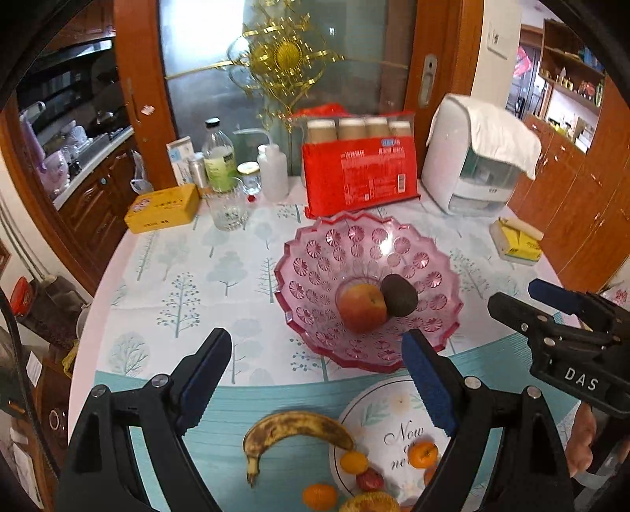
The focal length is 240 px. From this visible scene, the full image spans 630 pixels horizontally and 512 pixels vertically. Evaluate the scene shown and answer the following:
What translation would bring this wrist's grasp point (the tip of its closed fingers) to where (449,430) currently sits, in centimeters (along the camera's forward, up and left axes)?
(-7.3, -2.0, -4.6)

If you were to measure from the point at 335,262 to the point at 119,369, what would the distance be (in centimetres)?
42.8

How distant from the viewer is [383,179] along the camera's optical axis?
19.15 inches

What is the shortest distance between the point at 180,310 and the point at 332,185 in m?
0.36

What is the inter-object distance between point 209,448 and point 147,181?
1.78m

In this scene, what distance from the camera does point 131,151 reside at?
1247 mm

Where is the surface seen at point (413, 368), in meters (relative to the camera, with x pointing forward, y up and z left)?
(0.096, -0.046, -0.045)

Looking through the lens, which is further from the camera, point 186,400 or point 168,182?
point 168,182

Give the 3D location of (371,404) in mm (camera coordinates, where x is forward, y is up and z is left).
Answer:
(284, -185, -78)

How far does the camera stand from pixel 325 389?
11.75 inches

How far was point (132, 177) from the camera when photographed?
1.31 m

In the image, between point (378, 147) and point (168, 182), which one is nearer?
point (378, 147)

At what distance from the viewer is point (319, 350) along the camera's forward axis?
0.26m

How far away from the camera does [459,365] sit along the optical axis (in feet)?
1.02

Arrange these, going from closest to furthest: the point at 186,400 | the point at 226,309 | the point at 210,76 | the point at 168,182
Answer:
the point at 186,400, the point at 226,309, the point at 210,76, the point at 168,182

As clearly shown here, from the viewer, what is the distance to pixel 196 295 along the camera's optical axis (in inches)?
15.18

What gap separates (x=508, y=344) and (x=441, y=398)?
0.42 metres

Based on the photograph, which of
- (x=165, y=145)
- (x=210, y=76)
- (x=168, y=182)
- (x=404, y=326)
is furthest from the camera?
(x=168, y=182)

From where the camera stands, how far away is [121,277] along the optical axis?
401mm

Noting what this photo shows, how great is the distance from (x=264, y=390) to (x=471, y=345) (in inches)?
13.32

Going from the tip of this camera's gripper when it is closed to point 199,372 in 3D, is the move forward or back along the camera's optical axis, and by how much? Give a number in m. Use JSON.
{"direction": "back", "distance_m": 0.052}

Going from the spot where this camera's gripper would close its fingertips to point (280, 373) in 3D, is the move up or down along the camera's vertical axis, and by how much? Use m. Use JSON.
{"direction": "down", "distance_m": 0.112}

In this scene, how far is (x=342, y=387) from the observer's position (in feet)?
0.98

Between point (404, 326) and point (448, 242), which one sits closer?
point (404, 326)

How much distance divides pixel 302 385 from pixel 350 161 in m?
0.40

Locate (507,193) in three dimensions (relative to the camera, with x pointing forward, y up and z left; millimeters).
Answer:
(470, 197, -519)

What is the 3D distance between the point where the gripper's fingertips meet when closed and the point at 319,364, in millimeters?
216
